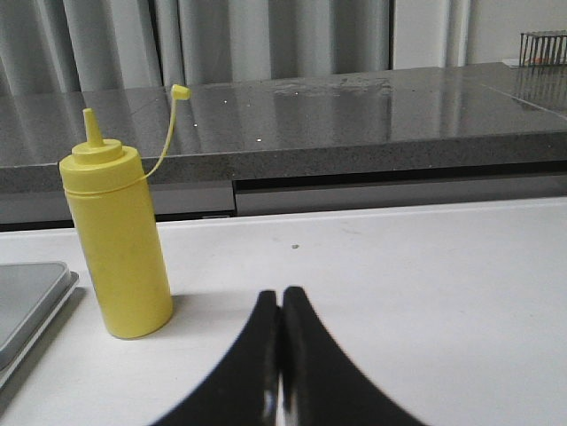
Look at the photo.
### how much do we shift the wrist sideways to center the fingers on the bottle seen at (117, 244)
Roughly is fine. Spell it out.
left: fourteen centimetres

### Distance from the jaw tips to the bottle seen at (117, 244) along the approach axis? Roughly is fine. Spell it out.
twenty-two centimetres

